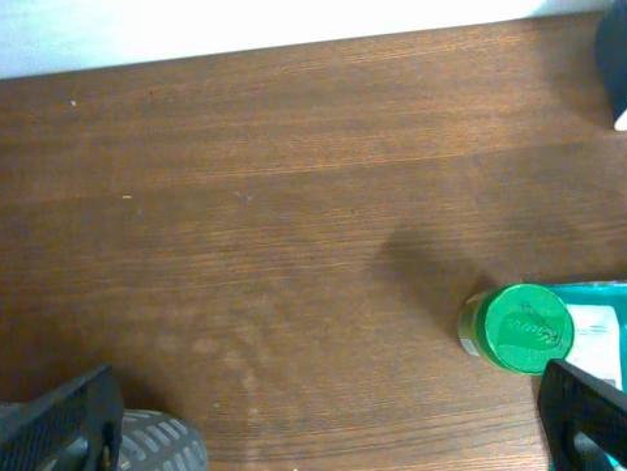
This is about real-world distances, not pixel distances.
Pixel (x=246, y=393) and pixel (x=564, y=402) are 35.0 cm apart.
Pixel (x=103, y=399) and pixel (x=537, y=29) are 52.5 cm apart.
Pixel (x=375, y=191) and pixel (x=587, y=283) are 21.4 cm apart.
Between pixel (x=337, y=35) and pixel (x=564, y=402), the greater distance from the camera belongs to pixel (x=337, y=35).
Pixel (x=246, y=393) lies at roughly 39.5 cm from the camera.
